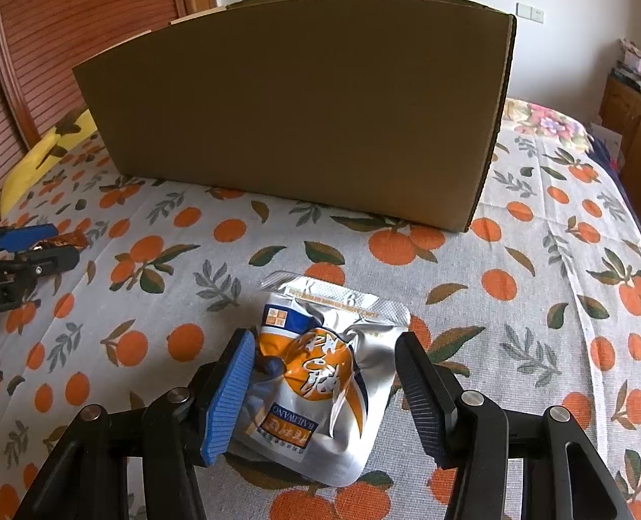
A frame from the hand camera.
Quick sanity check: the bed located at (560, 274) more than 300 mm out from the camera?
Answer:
no
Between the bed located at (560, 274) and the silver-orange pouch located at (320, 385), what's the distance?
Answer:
about 150 mm
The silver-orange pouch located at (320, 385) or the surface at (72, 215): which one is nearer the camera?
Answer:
the silver-orange pouch located at (320, 385)
